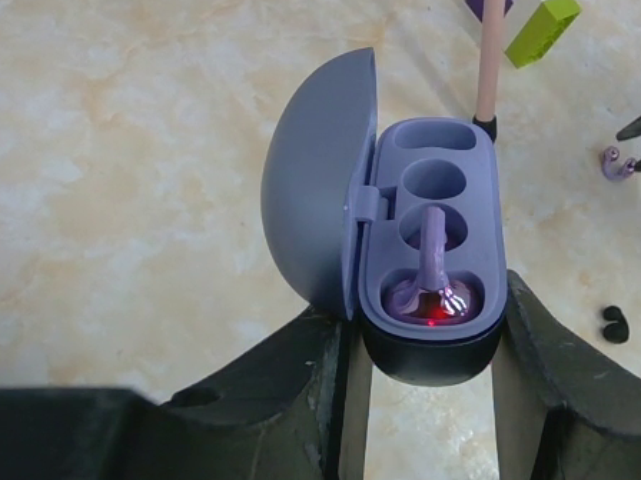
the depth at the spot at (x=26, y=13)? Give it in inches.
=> 16.4 inches
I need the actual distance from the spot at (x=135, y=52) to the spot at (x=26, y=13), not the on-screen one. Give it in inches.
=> 2.6 inches
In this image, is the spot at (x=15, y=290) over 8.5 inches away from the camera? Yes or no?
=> yes
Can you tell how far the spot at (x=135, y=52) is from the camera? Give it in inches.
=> 16.7 inches
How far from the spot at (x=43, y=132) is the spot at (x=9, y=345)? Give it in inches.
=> 4.9 inches
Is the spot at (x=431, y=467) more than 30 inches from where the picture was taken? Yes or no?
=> no
